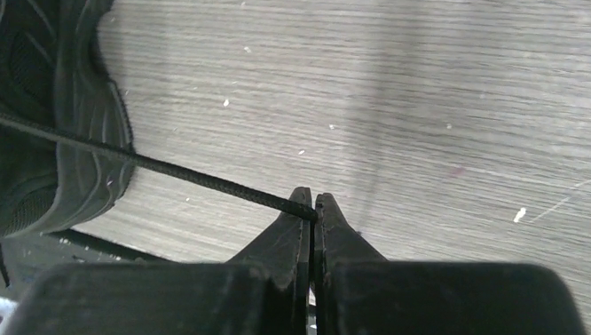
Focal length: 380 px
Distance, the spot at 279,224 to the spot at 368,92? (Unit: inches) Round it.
Best guess: 4 inches.
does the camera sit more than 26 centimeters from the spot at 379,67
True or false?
false
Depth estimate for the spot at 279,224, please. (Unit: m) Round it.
Close to 0.11 meters.
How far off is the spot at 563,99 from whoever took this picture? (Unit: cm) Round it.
It's roughly 15 centimeters from the lens.
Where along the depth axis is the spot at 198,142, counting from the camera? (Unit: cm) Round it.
It's roughly 23 centimeters from the lens.
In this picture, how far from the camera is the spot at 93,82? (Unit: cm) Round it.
The spot at 93,82 sits about 22 centimeters away.
